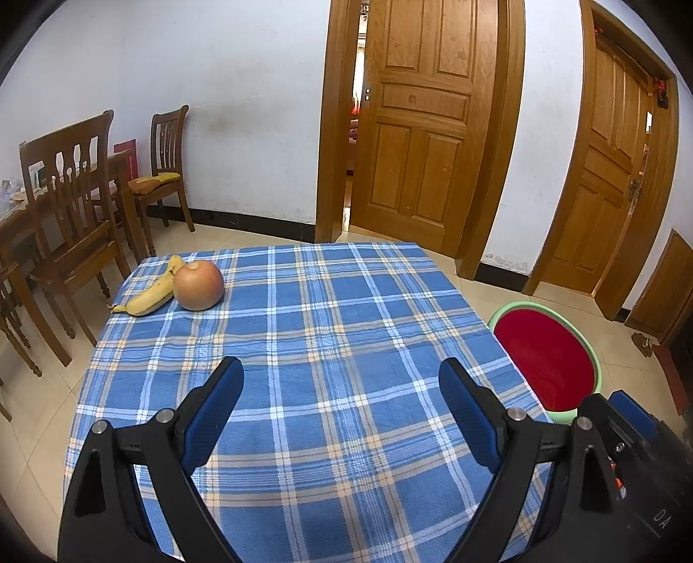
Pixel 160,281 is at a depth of 32 cm.
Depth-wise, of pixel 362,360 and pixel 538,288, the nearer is pixel 362,360.
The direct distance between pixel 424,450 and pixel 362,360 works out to 12 cm.
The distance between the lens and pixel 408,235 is 172 cm.
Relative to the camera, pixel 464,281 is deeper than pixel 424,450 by 124 cm.
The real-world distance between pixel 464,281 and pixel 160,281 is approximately 149 cm.
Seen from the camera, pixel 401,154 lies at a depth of 147 cm.
